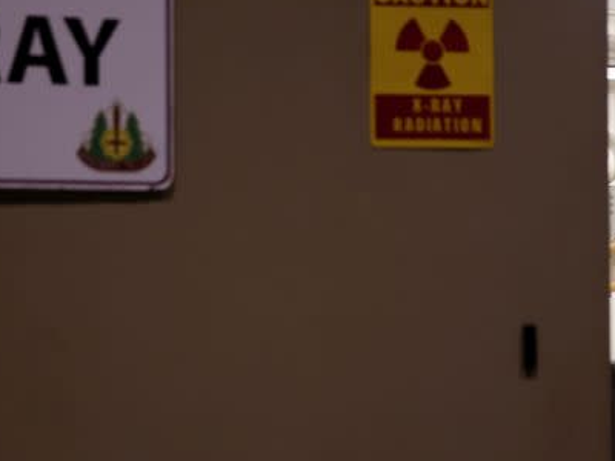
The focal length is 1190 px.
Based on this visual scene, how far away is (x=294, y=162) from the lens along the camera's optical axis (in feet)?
6.44

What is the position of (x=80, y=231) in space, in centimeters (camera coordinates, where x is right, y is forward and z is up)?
(-36, 189, 0)

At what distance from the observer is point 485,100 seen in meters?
2.02

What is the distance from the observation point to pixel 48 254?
1.88m

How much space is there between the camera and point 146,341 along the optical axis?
74.6 inches

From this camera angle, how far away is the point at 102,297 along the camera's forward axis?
1.89m

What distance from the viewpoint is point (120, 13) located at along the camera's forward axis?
1902mm

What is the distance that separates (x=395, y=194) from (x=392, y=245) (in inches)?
3.3

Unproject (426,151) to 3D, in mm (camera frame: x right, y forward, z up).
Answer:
(200, 2007, 133)

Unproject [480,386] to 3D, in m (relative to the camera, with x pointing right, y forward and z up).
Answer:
(0.29, 2.00, -0.26)

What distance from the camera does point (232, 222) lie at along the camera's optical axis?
1.93m

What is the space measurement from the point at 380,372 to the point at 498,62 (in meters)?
0.56

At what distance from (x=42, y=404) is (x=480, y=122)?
86cm

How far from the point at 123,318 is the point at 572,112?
835 millimetres

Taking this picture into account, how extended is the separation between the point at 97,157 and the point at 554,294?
798 mm

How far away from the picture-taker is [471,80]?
201 cm

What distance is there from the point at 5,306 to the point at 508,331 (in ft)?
2.72

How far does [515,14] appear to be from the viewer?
2.04 metres
